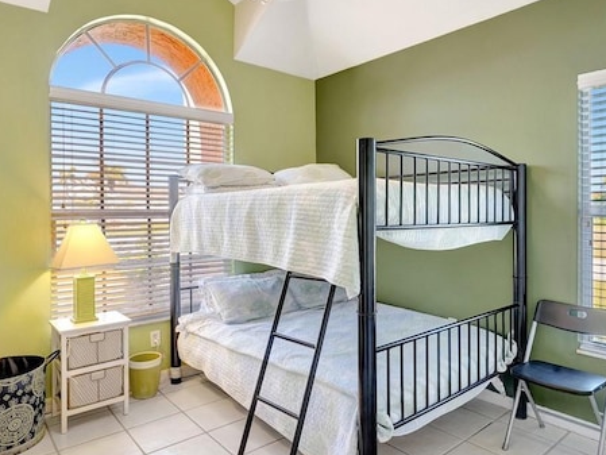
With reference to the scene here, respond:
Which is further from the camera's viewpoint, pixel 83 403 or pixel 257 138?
pixel 257 138

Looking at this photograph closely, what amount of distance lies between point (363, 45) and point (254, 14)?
90cm

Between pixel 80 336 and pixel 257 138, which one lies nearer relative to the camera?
pixel 80 336

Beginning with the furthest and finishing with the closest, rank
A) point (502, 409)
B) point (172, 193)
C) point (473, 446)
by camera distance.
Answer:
point (172, 193), point (502, 409), point (473, 446)

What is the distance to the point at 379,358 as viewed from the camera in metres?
2.35

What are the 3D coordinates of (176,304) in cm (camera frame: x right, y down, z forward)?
(-97, 60, 336)

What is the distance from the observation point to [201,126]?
361 centimetres

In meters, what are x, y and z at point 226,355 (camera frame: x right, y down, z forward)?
(-0.48, 0.82, 2.74)

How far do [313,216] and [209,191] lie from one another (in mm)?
1512

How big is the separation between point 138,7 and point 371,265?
9.08ft

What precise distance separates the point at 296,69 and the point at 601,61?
97.6 inches

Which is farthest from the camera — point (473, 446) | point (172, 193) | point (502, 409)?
point (172, 193)

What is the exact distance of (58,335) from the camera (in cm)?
272

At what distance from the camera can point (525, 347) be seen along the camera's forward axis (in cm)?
256

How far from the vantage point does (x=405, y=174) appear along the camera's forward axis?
10.9ft

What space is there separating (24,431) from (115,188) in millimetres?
1611

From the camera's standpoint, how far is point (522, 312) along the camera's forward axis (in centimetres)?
257

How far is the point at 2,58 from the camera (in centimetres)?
274

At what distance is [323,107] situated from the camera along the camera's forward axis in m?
4.16

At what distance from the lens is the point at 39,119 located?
9.40 ft

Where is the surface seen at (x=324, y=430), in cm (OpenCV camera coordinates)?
(10, 94, 195)

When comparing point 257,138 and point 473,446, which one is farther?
point 257,138

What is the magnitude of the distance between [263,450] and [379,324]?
1039 millimetres
